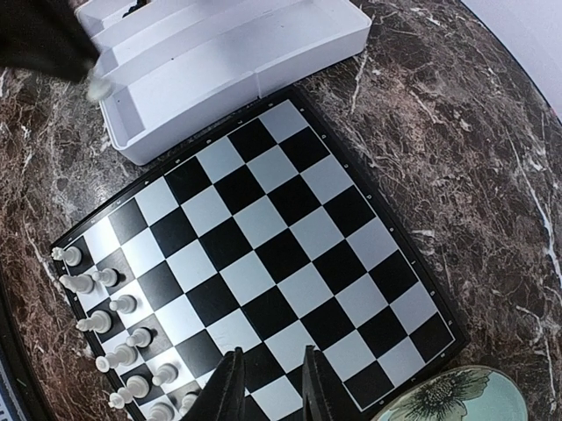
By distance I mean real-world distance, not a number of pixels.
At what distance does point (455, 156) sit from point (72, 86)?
443 millimetres

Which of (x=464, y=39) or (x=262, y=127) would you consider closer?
(x=262, y=127)

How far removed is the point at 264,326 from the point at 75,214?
21.5 centimetres

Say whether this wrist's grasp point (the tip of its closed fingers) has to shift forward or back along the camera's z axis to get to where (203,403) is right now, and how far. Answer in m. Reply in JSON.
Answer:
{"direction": "back", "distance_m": 0.031}

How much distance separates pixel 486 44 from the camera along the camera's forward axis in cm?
28.8

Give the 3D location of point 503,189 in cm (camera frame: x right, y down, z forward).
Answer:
(23.6, -2.3, 24.6)

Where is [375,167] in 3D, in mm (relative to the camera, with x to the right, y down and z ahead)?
(91, -39, 256)

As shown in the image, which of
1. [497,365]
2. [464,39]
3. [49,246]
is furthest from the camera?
[464,39]

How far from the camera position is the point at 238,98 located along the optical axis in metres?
0.253

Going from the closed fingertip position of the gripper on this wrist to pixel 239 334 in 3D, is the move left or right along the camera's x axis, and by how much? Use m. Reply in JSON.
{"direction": "left", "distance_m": 0.026}

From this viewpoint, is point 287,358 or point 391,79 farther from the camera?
point 391,79

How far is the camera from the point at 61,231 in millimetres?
255

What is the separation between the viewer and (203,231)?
9.16 inches

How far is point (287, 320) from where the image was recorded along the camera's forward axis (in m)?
0.215

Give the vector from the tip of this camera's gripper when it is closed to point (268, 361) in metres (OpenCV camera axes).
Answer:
(-0.004, 0.062, 0.115)

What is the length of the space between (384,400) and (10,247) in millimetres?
410

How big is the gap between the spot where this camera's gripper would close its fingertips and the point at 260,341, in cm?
12.8

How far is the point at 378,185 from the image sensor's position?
0.828 feet

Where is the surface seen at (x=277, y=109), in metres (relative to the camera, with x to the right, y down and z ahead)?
(0.003, -0.090, 0.254)

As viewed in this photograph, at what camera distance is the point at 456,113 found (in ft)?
0.871

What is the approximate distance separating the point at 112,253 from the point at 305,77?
24.4 cm

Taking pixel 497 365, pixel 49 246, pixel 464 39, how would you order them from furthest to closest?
pixel 464 39, pixel 49 246, pixel 497 365

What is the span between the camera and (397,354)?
205mm

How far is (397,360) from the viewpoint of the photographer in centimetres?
20.4

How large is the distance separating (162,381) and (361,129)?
0.278 meters

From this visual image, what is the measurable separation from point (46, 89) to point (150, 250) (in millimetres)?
291

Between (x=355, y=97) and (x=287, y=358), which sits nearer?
(x=287, y=358)
